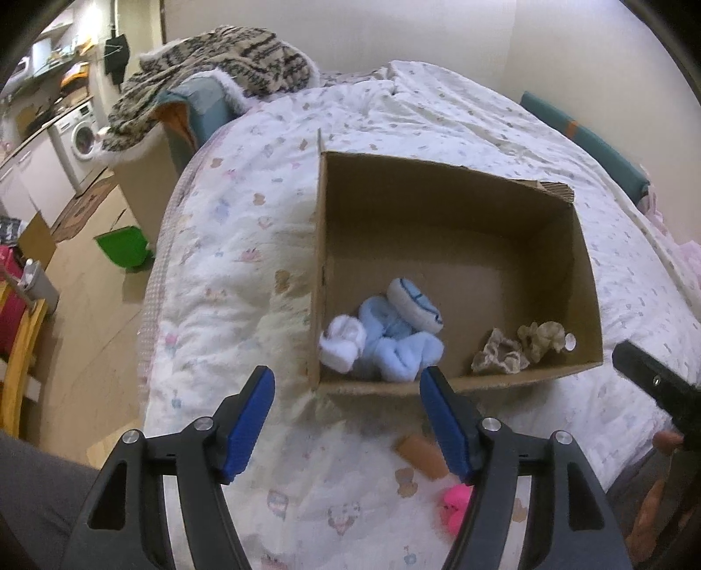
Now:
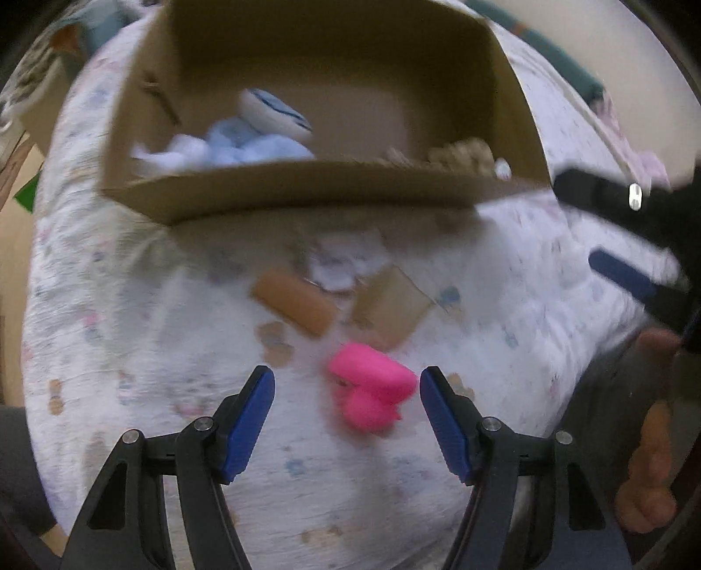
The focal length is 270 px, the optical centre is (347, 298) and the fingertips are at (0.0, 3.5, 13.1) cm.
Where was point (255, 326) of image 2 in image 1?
[394, 470]
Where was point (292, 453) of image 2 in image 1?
[409, 550]
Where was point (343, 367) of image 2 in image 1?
[452, 499]
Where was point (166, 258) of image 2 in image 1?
[327, 414]
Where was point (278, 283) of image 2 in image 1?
[412, 442]
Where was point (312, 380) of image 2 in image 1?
[427, 505]
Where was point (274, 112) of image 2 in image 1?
[420, 310]
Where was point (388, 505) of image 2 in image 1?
out of view
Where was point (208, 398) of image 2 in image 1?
[355, 517]
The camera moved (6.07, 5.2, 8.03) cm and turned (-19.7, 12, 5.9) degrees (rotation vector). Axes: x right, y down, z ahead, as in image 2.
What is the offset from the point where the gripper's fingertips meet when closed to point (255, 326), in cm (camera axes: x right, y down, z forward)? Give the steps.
Same point in image 1: (394, 470)
Lens distortion: too large to triangulate
Estimated depth ≈ 15.6 cm
Right of the camera ≈ -5.5 cm
Down from the camera ≈ 1.7 cm
Offset = (right, down, depth) - fingertips = (-5.5, 1.7, 15.6) - (0.0, 3.5, 13.1) = (-5.5, -1.8, 2.5) cm
Between the fingers? no
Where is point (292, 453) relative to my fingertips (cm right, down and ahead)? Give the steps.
Same point in image 1: (409, 550)
Lens distortion: too large to triangulate
Estimated depth ≈ 12.9 cm
Right of the camera ≈ -3.0 cm
Down from the camera ≈ 8.5 cm
Offset = (right, down, depth) - fingertips = (-3.0, 8.5, 12.9) - (0.0, 3.5, 13.1) = (-3.0, 5.0, -0.2) cm
Between the fingers? no
